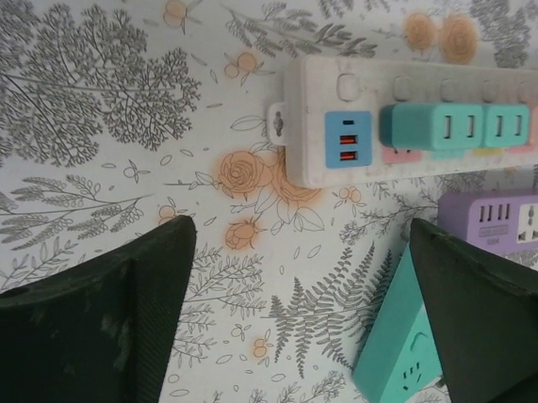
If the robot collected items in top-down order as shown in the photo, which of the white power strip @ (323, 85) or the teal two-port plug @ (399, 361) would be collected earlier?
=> The white power strip
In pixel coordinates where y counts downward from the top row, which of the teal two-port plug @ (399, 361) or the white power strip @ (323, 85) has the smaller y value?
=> The white power strip
